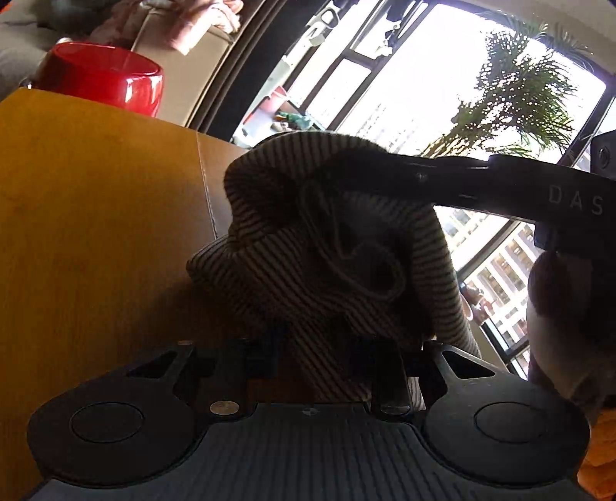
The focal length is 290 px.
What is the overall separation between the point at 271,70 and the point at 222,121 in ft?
1.115

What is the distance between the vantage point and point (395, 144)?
2.373 metres

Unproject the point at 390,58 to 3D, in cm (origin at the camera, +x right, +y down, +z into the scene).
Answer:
(82.7, -198.8, 233.4)

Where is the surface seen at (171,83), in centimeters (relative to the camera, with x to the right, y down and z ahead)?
(-33.8, -42.1, 56.1)

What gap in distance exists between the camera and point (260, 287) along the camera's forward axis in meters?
0.134

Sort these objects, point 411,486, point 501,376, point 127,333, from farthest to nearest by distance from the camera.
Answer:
point 127,333, point 501,376, point 411,486

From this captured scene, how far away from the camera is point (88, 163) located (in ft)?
0.585

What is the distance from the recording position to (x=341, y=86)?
9.349 ft

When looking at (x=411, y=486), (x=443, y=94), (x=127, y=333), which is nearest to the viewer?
(x=411, y=486)

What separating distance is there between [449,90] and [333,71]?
5.079ft

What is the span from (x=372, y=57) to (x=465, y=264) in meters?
2.311

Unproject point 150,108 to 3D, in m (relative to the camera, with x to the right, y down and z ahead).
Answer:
(-0.260, -0.241, 0.376)

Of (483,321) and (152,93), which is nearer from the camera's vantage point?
(152,93)

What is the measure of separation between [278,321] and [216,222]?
13.0 centimetres

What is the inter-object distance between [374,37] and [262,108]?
1569 mm

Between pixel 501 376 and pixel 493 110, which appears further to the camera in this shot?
pixel 493 110

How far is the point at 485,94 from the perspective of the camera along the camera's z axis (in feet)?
4.895

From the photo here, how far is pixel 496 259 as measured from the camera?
1.756 meters

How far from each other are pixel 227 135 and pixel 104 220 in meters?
1.335

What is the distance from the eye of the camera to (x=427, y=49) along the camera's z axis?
2.054 metres

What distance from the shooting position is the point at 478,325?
1.640 metres

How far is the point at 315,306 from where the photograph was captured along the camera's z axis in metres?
0.130

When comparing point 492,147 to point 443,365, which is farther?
point 492,147
